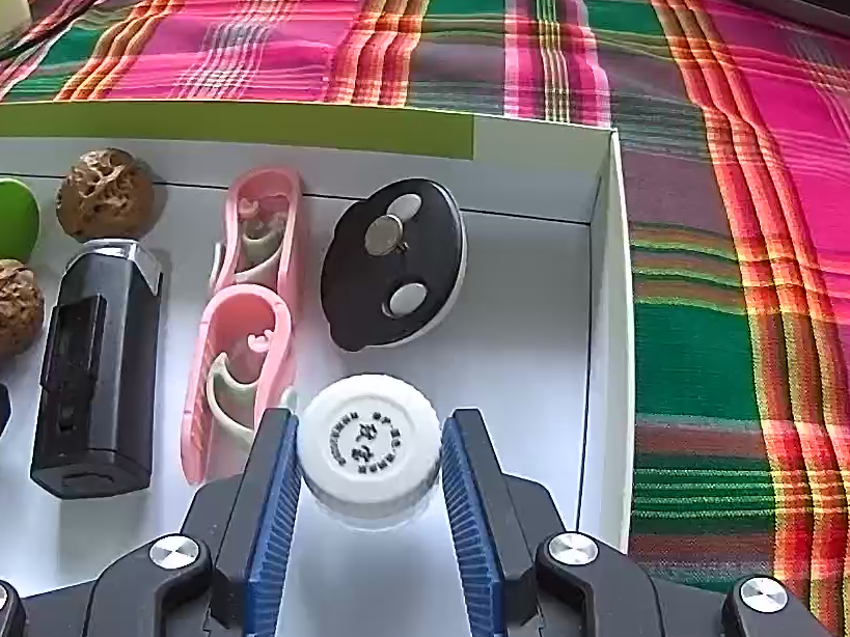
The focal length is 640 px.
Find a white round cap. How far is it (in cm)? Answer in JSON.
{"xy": [372, 427], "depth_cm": 11.4}
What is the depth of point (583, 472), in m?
0.13
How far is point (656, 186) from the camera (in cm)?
19.1
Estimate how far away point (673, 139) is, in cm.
20.6
